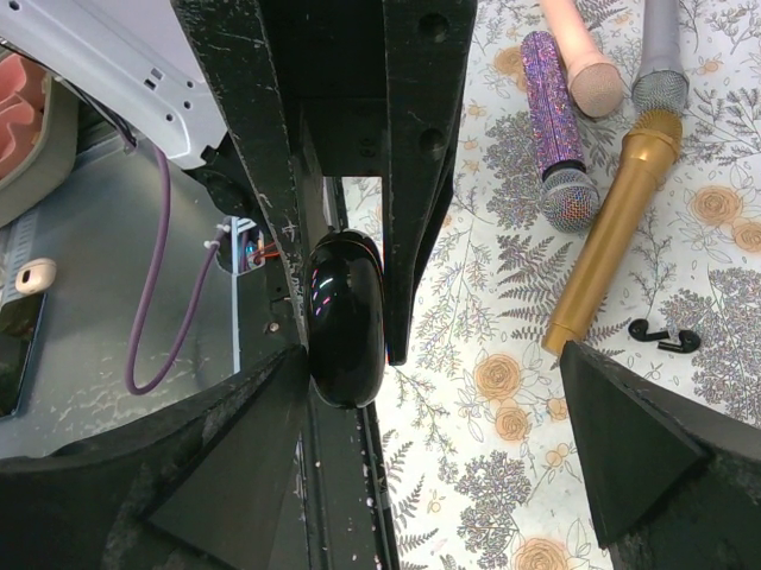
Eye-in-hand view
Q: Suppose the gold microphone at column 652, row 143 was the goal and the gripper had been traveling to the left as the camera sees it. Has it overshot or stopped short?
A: overshot
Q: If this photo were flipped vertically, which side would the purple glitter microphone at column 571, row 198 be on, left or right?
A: right
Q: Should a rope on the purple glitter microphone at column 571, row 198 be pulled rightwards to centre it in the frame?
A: no
